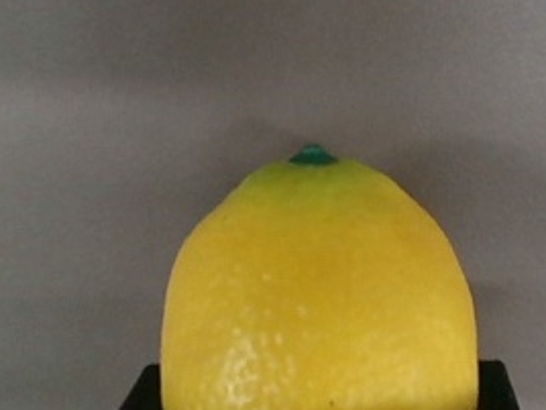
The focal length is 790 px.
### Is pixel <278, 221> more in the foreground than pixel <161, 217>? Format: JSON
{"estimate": true}

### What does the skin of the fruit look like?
It is slightly bumpy and shiny, with small bright highlights at the lower left.

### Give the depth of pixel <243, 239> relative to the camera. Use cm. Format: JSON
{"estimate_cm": 14.3}

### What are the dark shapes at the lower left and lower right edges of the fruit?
They appear to be the black fingertips of the gripper.

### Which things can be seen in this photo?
A lemon, black gripper tips, grey surface

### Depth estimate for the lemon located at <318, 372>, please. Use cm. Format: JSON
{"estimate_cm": 13.1}

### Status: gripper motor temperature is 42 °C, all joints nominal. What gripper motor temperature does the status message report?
The gripper motor temperature is reported as 42 °C.

